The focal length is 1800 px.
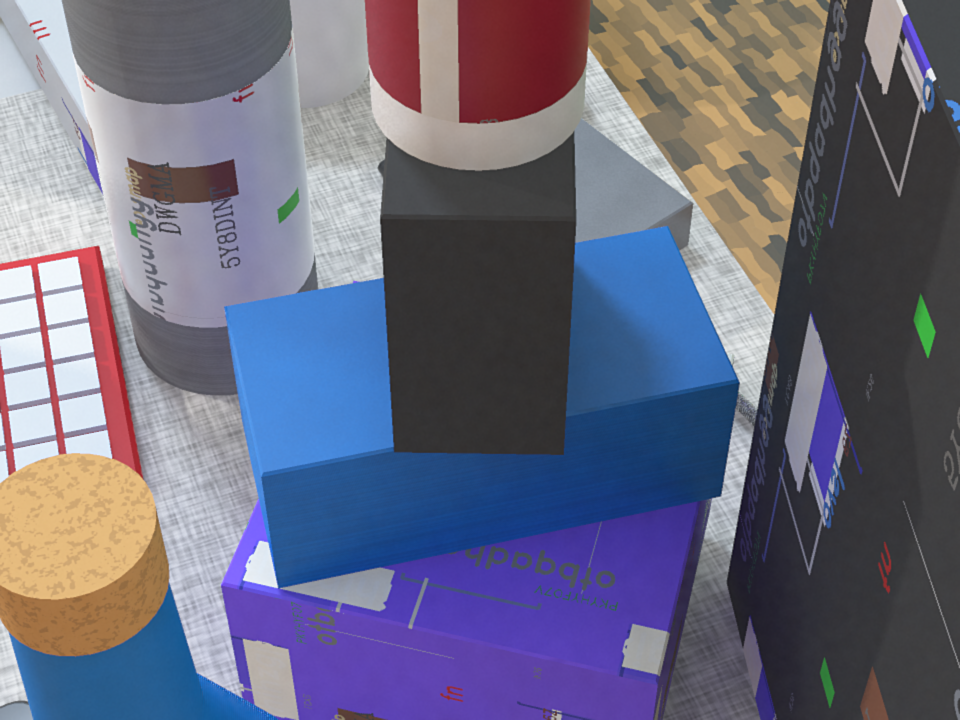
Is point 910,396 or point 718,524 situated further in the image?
point 718,524

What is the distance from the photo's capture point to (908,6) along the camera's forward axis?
0.402m

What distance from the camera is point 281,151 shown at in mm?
640

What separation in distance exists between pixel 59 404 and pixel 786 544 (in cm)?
29.0

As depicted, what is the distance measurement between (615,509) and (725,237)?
5.160 ft

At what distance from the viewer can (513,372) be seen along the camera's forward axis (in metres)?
0.468

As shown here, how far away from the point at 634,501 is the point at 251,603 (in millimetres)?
119

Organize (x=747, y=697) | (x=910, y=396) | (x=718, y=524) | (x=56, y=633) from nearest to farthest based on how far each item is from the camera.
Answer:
(x=56, y=633)
(x=910, y=396)
(x=747, y=697)
(x=718, y=524)

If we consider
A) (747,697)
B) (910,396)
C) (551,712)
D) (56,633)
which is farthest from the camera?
(747,697)

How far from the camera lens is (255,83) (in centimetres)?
60.7

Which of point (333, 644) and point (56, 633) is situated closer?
point (56, 633)

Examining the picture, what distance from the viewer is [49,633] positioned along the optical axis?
29.7 cm

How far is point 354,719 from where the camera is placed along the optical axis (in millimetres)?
573

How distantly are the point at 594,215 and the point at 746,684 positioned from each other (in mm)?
213

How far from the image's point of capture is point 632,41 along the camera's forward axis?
7.626 ft

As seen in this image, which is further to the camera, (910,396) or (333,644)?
(333,644)

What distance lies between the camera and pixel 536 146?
437 millimetres

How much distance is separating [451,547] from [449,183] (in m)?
0.143

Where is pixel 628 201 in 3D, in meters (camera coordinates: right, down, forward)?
(0.062, -0.066, 0.747)

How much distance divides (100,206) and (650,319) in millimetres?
338

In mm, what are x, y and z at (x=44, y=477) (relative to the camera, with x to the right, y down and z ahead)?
(-74, 20, 305)

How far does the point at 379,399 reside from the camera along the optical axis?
0.508 m

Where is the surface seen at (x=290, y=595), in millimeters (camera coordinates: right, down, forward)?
(-56, 69, 531)
